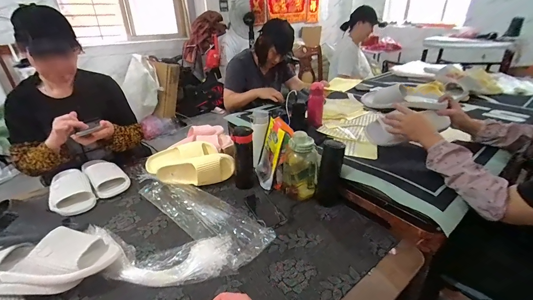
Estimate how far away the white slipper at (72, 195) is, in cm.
84.1
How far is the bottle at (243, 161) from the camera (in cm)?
87.3
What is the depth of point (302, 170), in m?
0.779
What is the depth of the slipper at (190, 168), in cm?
90.3
